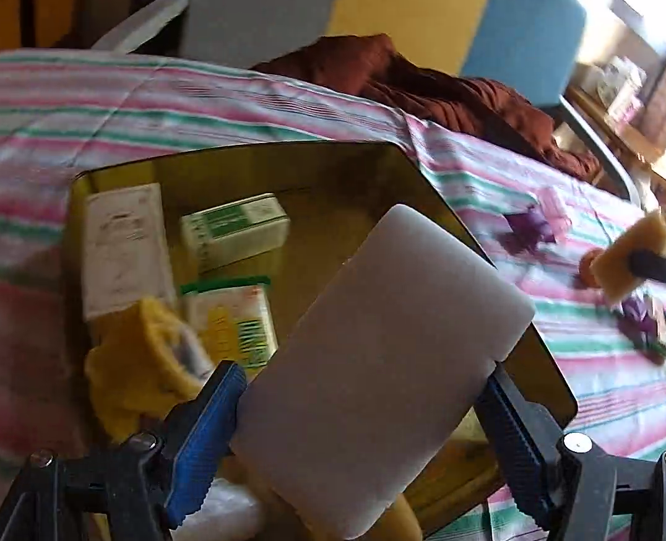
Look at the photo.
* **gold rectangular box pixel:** x=342, y=176
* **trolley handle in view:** False
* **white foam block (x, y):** x=379, y=374
